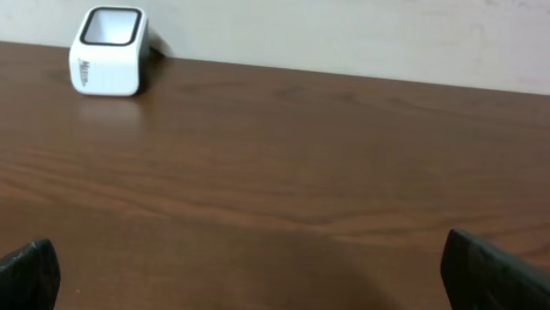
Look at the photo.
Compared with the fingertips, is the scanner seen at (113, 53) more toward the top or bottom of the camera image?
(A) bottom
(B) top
(B)
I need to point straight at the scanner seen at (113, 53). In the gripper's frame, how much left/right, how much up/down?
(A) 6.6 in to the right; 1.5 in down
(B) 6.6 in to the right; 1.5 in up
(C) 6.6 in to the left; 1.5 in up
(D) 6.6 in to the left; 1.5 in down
(D)
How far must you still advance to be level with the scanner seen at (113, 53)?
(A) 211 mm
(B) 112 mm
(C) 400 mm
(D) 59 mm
(C)
